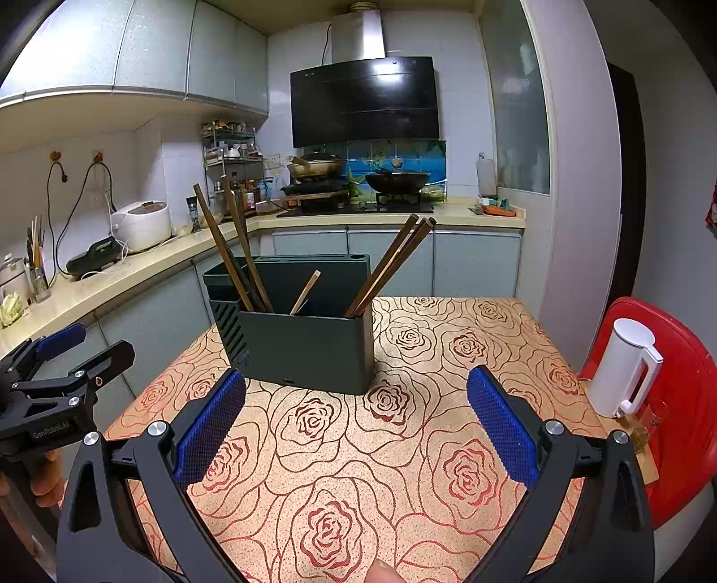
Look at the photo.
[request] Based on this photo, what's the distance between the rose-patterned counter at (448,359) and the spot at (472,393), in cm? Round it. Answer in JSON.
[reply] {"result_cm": 31}
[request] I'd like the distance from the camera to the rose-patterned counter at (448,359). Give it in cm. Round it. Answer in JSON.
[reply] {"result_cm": 39}
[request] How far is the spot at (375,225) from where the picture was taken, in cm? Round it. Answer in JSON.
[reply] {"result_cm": 113}
